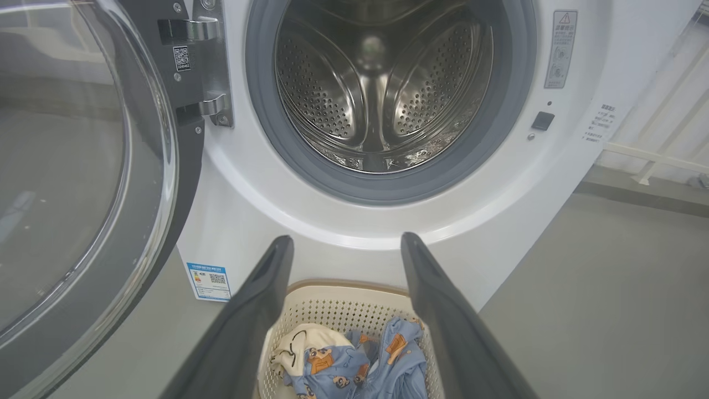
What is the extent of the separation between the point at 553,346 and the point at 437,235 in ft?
1.42

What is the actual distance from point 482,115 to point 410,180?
0.13 m

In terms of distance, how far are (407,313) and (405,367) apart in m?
0.11

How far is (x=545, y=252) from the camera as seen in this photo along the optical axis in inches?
32.61

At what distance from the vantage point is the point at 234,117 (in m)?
0.32

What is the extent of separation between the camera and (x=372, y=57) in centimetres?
55.7

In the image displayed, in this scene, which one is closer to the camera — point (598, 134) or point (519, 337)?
point (598, 134)

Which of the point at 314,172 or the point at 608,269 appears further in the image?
the point at 608,269

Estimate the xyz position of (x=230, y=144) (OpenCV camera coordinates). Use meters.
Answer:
(-0.152, -0.060, 0.344)

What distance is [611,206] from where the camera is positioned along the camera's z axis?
1121 millimetres

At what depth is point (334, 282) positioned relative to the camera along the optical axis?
48.5 cm

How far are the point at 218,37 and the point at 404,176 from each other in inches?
11.16

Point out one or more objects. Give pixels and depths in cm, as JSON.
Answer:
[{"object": "steel drum", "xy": [383, 83], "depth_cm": 58.3}]

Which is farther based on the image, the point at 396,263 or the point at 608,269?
the point at 608,269

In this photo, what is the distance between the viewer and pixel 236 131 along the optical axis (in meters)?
0.34

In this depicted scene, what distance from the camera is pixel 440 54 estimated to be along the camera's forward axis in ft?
1.86

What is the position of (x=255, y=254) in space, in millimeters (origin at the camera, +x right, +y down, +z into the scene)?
(-158, 101, 448)

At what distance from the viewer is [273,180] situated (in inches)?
14.91
